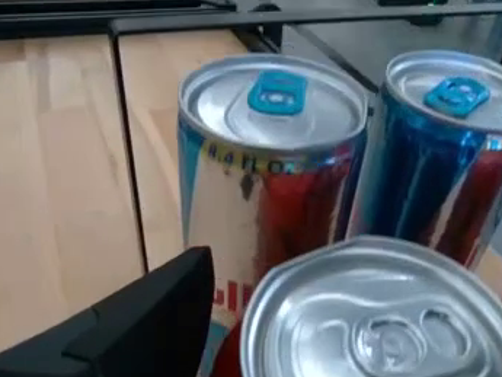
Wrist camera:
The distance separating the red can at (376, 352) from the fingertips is 28 mm.
